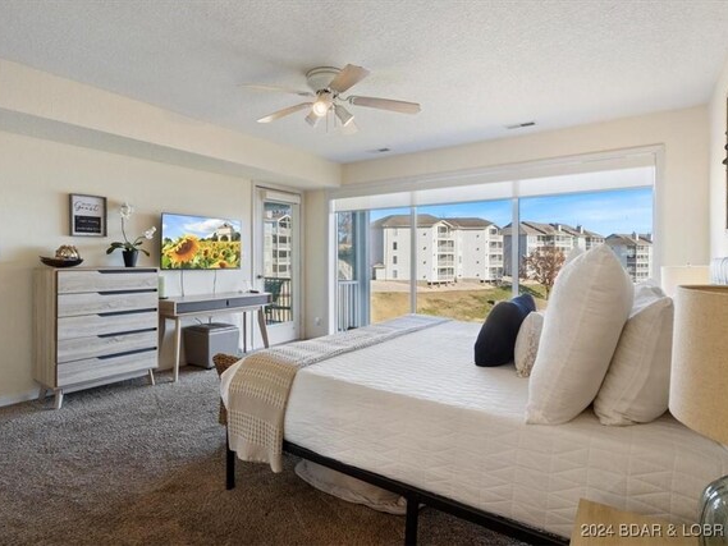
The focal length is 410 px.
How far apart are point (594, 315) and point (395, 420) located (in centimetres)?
81

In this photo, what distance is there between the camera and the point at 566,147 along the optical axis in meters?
4.11

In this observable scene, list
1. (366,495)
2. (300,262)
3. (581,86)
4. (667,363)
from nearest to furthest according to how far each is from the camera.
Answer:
(667,363)
(366,495)
(581,86)
(300,262)

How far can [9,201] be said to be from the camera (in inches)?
127

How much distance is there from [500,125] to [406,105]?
5.51ft

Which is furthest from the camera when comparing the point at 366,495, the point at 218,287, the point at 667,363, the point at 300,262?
the point at 300,262

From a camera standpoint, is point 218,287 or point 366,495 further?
point 218,287

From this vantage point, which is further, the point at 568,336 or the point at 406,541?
the point at 406,541

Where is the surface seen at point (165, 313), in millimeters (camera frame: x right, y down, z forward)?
(-1943, 402, 3965)

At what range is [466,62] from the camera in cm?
270

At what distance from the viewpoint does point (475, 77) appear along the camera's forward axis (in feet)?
9.62

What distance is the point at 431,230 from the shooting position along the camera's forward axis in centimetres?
538

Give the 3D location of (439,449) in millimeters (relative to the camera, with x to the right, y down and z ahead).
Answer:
(274, 644, 1502)

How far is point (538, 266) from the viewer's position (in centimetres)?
457

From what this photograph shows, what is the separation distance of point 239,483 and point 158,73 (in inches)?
108

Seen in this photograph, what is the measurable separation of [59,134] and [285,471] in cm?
316

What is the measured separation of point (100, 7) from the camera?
211 centimetres

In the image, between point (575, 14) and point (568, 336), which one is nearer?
point (568, 336)

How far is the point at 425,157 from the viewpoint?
16.4 ft

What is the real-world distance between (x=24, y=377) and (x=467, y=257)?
463cm

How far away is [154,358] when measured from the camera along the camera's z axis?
376 cm

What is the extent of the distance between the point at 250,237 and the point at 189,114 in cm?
182

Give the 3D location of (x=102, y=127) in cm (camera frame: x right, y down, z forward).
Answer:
(-205, -114, 317)
